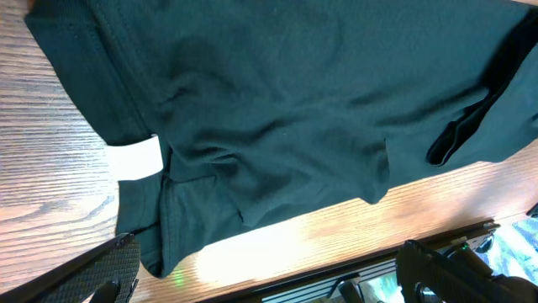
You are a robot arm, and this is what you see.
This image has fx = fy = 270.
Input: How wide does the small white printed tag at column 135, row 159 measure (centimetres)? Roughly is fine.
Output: 3 cm.
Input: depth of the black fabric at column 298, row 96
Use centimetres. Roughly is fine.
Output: 20 cm.
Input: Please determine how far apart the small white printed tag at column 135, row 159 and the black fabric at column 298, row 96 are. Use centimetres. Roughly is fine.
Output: 12 cm.
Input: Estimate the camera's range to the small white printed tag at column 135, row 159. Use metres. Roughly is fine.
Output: 0.19 m.
